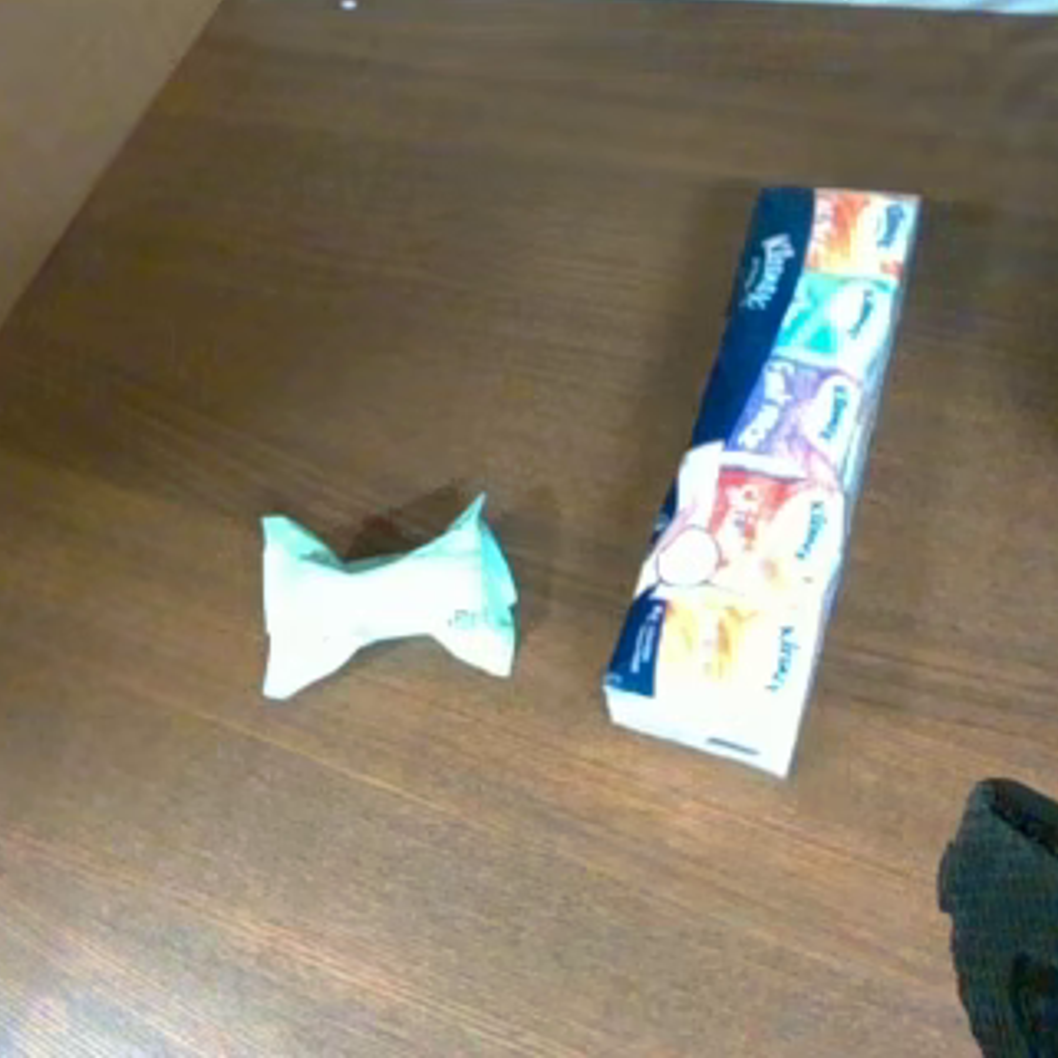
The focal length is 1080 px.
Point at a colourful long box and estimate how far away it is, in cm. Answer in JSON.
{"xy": [710, 674], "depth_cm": 40.6}
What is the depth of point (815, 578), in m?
0.414
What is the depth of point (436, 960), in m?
0.433
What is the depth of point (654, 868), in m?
0.429
